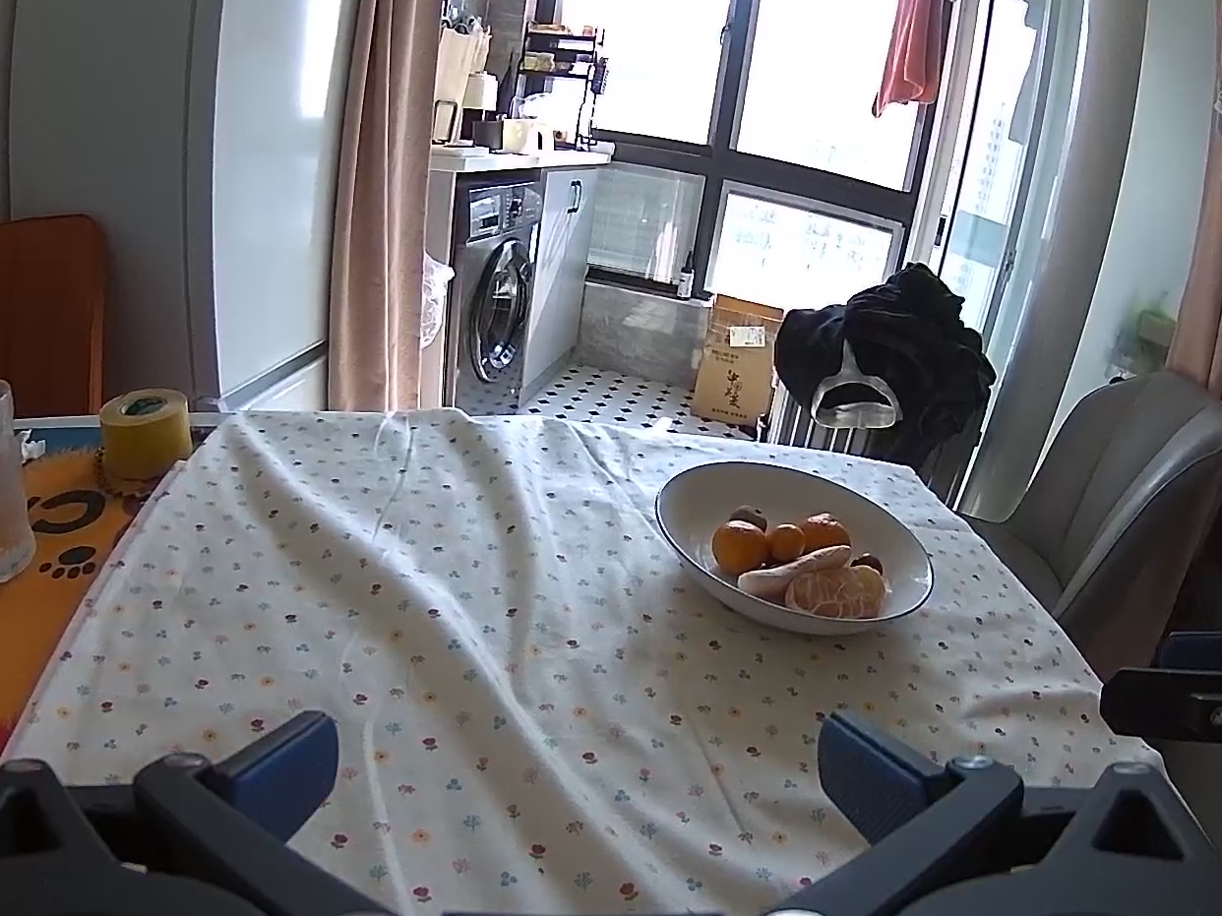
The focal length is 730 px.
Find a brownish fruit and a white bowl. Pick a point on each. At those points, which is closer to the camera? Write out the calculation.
Brownish fruit: at (739, 546), depth ≈ 48.7 cm
White bowl: at (701, 497), depth ≈ 54.6 cm
Comparison: 48.7 < 54.6
Closer: brownish fruit
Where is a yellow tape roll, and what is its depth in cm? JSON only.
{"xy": [149, 421], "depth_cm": 50.6}
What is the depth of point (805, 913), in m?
0.062
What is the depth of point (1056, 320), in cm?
117.6
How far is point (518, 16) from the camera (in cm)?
237.2
